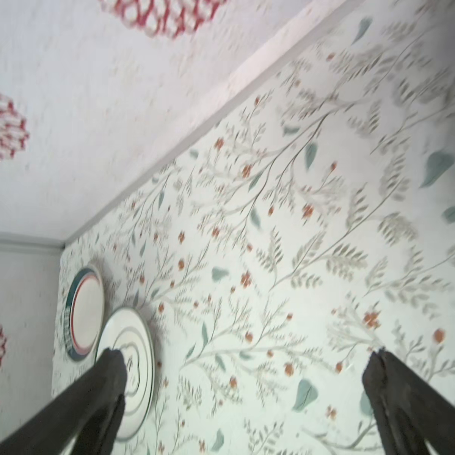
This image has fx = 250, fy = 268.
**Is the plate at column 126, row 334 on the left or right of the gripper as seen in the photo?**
I'm going with left.

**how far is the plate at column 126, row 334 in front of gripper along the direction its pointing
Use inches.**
It's 9.7 inches.

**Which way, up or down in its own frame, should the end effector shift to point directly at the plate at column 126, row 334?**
Move down.

